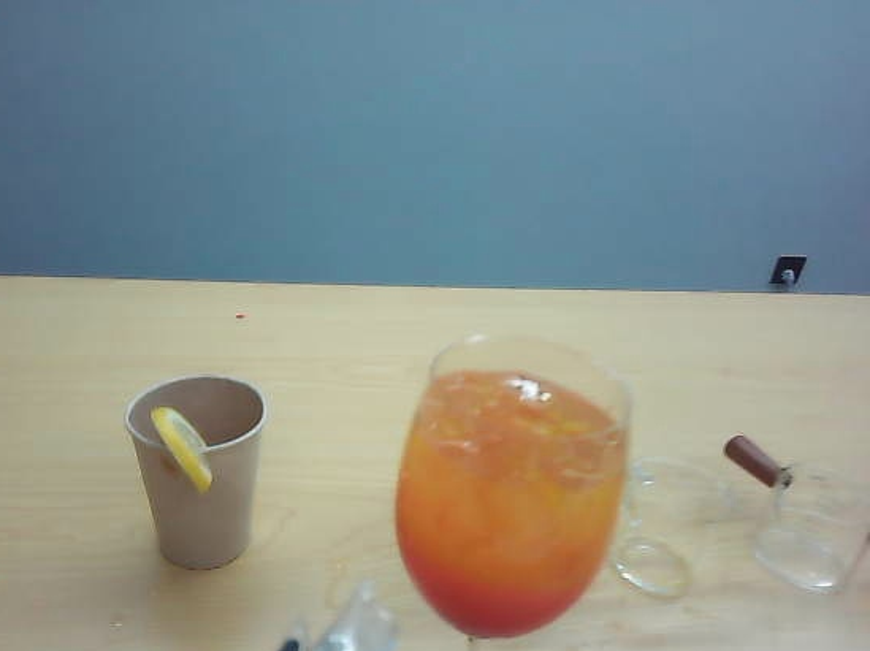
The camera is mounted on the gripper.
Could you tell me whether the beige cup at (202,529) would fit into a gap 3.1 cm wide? No
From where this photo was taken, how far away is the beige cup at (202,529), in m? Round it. Around 0.39 m.
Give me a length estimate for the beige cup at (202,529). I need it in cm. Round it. Roughly 11 cm at its longest.
